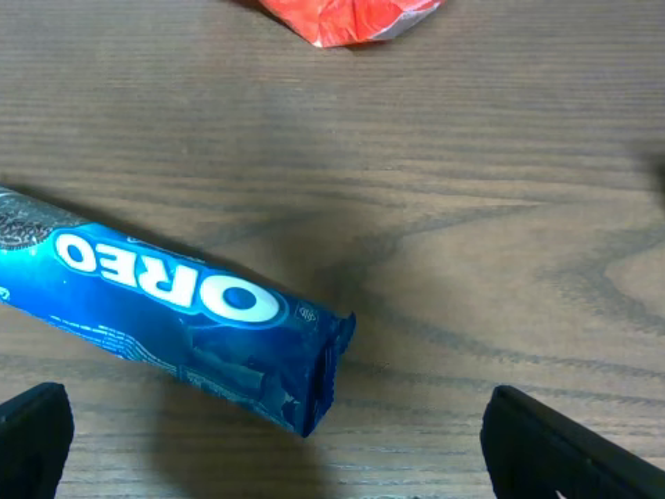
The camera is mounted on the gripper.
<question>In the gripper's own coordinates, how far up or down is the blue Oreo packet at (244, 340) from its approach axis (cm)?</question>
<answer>down: 2.6 cm</answer>
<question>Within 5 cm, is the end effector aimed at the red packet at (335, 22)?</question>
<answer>no</answer>
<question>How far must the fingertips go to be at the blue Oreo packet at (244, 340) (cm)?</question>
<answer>approximately 6.3 cm</answer>
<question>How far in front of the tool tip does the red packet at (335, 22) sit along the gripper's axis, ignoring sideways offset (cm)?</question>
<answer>approximately 19.6 cm</answer>
